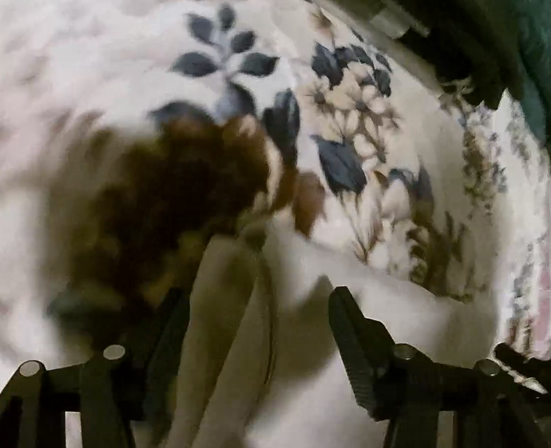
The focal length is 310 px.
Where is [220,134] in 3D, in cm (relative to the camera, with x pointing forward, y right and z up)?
(16.0, -3.0, 4.9)

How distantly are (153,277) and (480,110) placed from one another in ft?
1.66

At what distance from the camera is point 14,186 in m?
0.10

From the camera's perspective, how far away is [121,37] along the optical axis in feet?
0.43

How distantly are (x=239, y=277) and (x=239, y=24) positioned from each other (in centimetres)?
16.1

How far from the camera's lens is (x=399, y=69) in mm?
268

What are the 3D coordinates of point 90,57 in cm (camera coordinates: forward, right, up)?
(12.2, -9.8, 8.8)

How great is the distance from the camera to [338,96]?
0.695ft

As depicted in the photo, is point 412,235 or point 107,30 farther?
point 412,235

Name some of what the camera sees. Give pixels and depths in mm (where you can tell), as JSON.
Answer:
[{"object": "cream garment", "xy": [271, 352]}, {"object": "floral bedspread", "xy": [83, 40], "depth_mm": 119}]

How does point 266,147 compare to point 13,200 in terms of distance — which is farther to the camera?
point 266,147

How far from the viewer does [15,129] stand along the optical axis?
0.335 feet

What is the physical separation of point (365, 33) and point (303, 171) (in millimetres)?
170

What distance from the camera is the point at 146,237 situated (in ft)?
0.45

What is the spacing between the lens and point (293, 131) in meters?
0.19

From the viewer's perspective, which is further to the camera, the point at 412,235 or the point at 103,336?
the point at 412,235

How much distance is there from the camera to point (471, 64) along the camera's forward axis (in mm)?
224

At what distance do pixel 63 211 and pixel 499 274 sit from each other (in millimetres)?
543
